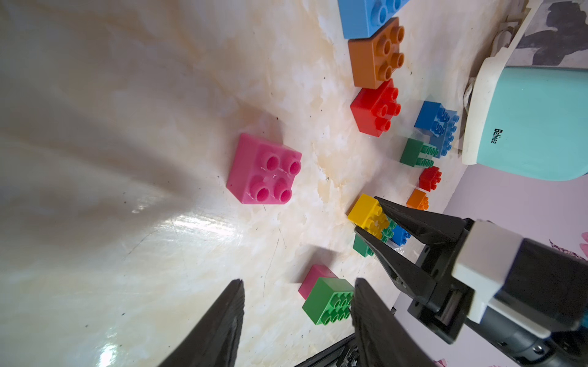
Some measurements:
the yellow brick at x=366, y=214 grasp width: 29 millimeters.
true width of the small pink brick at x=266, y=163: 34 millimeters.
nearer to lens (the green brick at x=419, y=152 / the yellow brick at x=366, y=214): The yellow brick.
